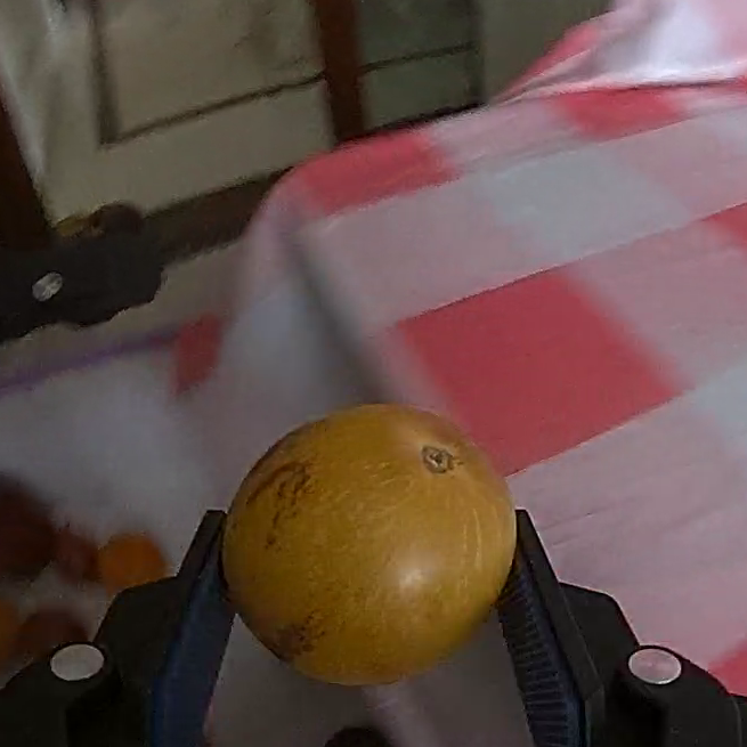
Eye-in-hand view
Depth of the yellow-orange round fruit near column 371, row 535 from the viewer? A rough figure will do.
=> I'd say 0.09 m.
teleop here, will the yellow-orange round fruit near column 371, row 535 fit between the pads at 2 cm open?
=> nope
